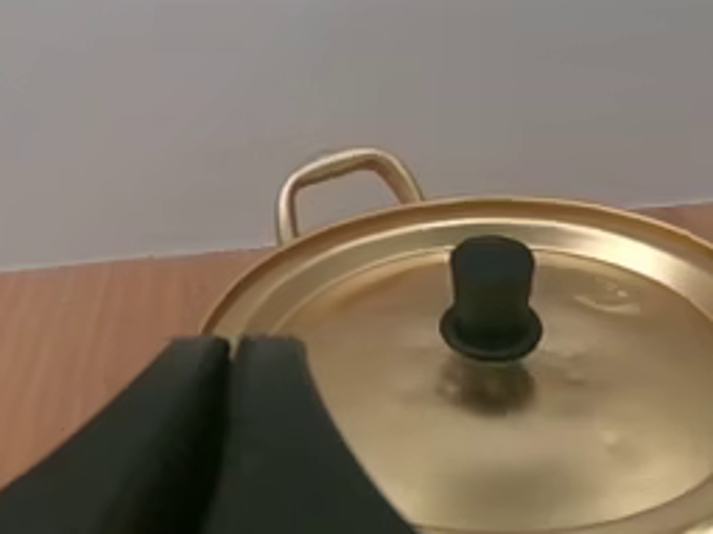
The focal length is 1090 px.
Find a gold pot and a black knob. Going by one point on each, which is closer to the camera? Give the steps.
Gold pot: at (596, 431), depth ≈ 26.4 cm
Black knob: at (490, 325), depth ≈ 29.2 cm
Depths: 26.4 < 29.2
Answer: gold pot
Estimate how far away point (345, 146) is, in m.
0.500
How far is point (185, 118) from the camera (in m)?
0.488
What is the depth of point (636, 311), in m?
0.317
